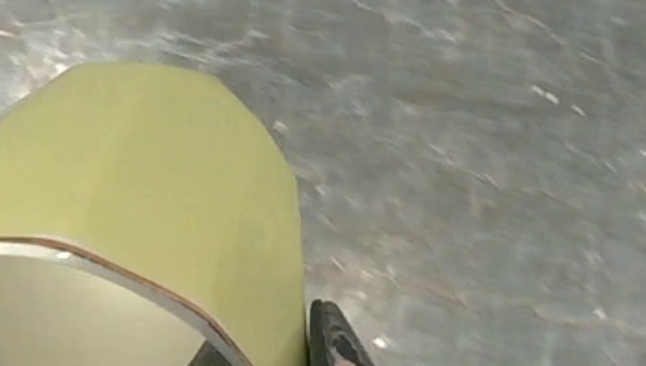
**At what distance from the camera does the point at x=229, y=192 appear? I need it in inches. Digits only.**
5.2

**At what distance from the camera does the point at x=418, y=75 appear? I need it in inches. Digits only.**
13.7

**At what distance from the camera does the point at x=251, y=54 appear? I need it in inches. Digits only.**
13.2

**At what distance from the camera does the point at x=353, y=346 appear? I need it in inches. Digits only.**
4.7

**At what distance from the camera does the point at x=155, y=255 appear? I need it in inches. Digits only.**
4.1

